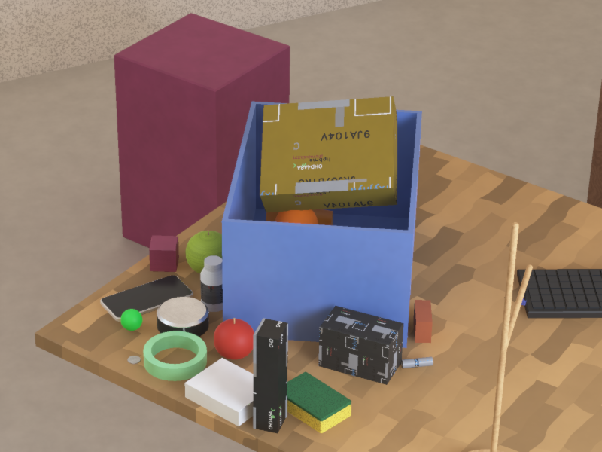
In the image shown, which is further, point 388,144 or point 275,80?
point 275,80

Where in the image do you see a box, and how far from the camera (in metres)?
[360,344], 2.686 metres

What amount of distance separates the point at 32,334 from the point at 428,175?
1424 mm

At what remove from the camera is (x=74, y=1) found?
5.405 metres

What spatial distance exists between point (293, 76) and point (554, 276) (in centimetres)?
264.3

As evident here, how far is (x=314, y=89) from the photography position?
541.5cm

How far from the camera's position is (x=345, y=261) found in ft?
8.899

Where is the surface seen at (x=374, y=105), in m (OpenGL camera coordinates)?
(0.122, 0.201, -2.866)

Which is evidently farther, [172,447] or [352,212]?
[172,447]

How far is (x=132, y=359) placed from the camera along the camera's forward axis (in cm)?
274.9

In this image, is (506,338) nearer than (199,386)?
Yes

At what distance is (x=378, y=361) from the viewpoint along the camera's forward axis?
2.689m

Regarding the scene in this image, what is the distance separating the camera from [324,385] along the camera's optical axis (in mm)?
2655

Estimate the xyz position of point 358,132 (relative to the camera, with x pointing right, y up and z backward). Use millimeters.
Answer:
(95, 155, -2845)

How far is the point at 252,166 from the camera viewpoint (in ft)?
9.944

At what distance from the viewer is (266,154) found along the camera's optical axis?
285.4 cm

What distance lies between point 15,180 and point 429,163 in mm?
1939

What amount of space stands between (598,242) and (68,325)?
0.953 metres
